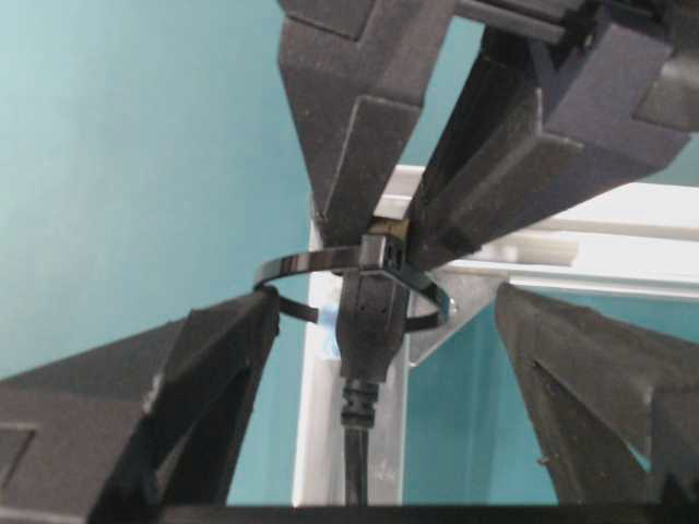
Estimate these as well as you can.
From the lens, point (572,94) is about 11 cm away.
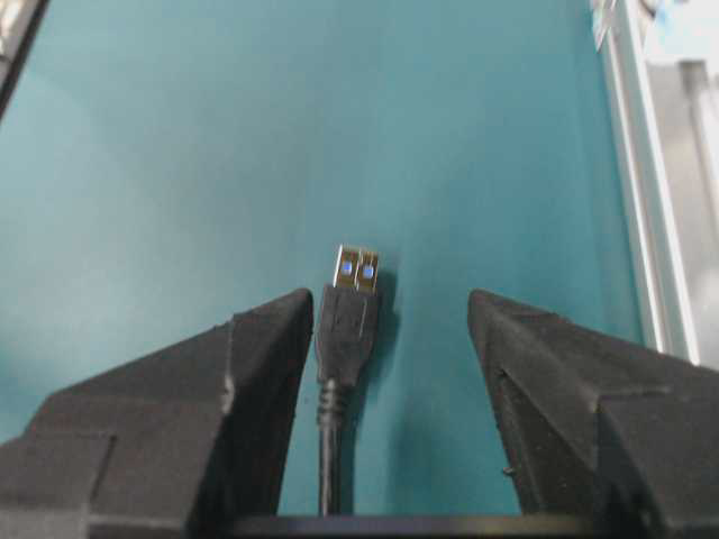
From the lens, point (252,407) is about 11 cm away.
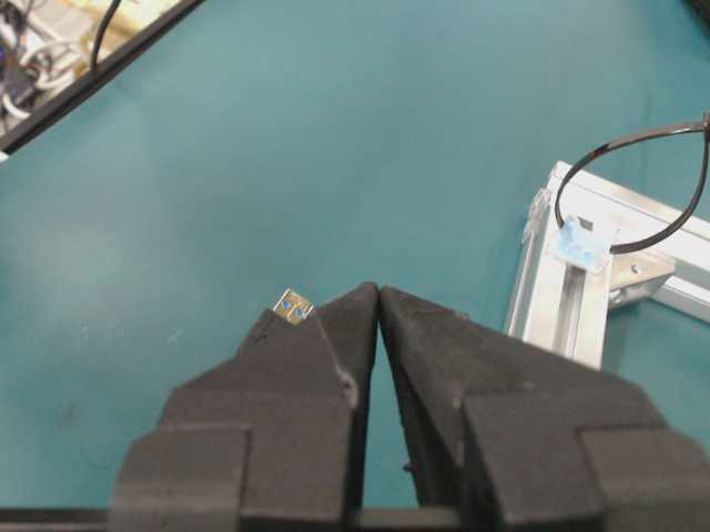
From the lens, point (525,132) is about 37 cm away.
